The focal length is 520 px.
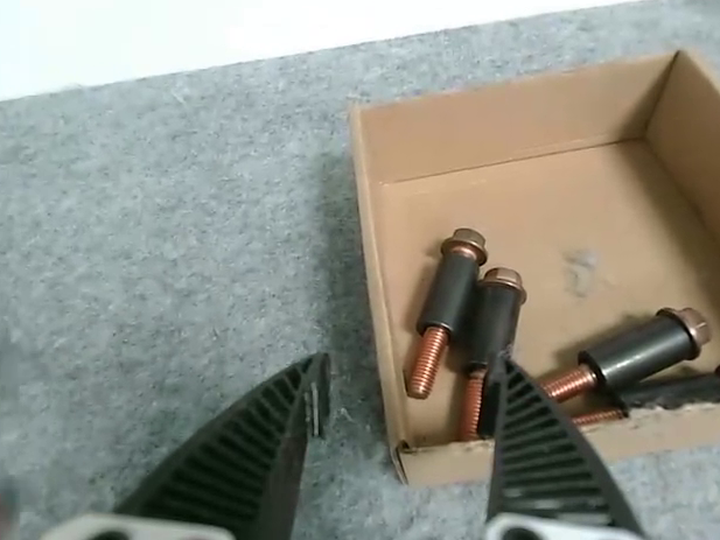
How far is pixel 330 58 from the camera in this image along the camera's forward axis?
1.163 feet

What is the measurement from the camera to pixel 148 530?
0.232 ft

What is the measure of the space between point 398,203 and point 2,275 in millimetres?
208

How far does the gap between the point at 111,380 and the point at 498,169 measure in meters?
0.207

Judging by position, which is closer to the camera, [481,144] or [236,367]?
[236,367]

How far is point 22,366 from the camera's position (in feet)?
0.788

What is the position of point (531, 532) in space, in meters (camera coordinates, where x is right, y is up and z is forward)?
(0.024, -0.037, 0.073)

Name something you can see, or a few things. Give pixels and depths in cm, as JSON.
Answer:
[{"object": "cardboard box", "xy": [508, 105], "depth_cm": 24.1}]

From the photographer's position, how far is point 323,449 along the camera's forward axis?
197mm

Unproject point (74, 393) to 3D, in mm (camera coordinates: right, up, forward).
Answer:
(-122, -53, 228)

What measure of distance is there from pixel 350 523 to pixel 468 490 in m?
0.042

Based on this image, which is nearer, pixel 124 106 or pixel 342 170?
pixel 342 170

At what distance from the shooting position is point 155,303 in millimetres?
250

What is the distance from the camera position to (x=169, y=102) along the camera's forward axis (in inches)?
13.79

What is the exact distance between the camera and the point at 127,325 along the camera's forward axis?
245 mm

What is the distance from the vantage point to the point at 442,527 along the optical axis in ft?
0.577

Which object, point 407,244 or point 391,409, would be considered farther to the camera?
point 407,244

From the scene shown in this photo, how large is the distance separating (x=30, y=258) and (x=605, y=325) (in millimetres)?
282
